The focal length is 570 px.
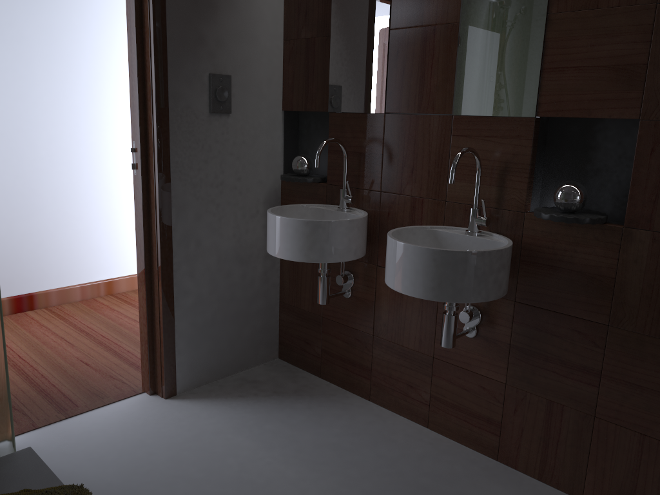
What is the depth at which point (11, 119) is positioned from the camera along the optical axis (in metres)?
3.33

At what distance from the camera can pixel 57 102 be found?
349cm

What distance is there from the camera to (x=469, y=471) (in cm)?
210

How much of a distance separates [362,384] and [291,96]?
1.37 meters

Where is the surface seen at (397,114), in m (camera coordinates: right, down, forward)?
(0.27, -0.53, 2.27)

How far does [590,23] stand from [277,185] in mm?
1540

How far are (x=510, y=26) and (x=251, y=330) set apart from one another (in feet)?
5.86

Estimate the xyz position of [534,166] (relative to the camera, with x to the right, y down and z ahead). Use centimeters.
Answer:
(70, -27, 194)

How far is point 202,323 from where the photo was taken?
262 cm

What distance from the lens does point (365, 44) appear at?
232cm

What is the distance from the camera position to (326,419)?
7.94ft

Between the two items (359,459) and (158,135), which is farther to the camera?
(158,135)

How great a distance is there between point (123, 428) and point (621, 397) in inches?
72.3

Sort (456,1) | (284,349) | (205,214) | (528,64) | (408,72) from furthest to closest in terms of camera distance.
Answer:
(284,349), (205,214), (408,72), (456,1), (528,64)

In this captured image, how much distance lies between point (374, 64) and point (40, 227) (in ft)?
7.92

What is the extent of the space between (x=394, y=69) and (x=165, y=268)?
1246mm

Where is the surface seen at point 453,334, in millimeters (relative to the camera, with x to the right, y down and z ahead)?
(437, 309, 2022)

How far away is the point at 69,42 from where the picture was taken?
3.48 m

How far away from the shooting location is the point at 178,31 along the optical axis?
228 cm

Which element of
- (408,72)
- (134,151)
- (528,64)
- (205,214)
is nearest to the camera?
(528,64)

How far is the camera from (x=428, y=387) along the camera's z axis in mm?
2343

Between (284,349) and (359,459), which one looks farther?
(284,349)

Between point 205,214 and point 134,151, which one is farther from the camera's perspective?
point 205,214
